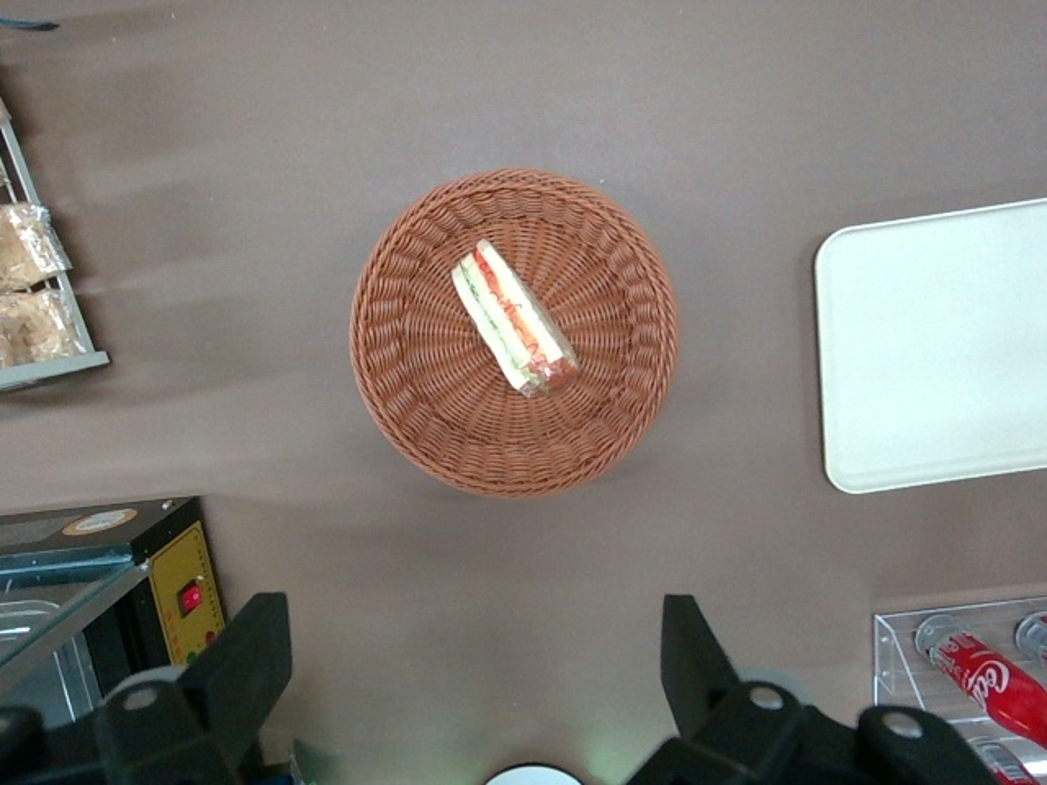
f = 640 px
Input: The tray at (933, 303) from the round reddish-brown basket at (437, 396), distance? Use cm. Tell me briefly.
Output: My estimate is 48.8 centimeters.
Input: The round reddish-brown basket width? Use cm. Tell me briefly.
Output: It measures about 28.8 centimeters.
